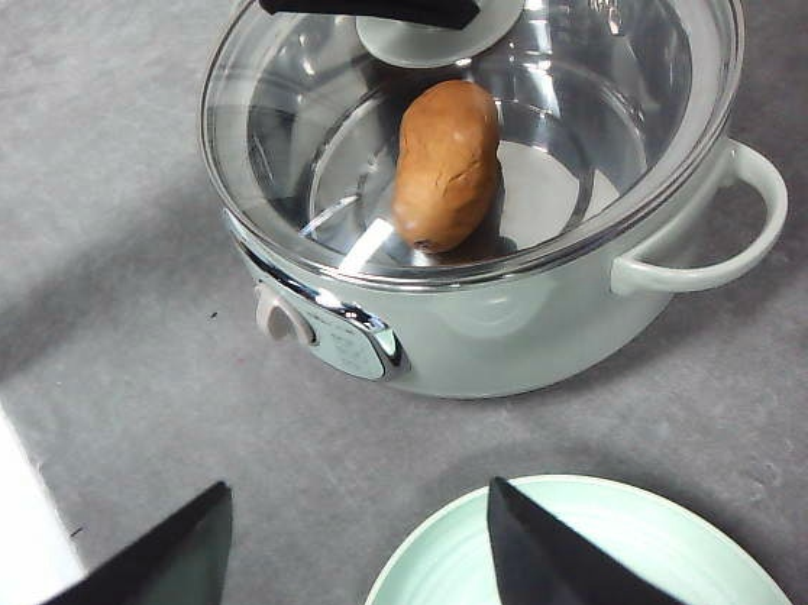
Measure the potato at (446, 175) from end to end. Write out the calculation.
Physical size ≈ 8.9 cm
Opposite edges: (438, 252), (457, 81)
Apparent size = sqrt((457 - 438)^2 + (252 - 81)^2) = 172 px
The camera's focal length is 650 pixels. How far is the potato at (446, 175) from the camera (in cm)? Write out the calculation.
Distance from the camera = focal length * physical size / apparent size = 650 * 8.9 / 172 = 33.6 cm
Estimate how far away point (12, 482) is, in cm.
42.4
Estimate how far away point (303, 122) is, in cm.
39.4
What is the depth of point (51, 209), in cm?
52.6
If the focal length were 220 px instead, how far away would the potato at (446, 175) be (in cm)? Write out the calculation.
Distance from the camera = focal length * physical size / apparent size = 220 * 8.9 / 172 = 11.4 cm
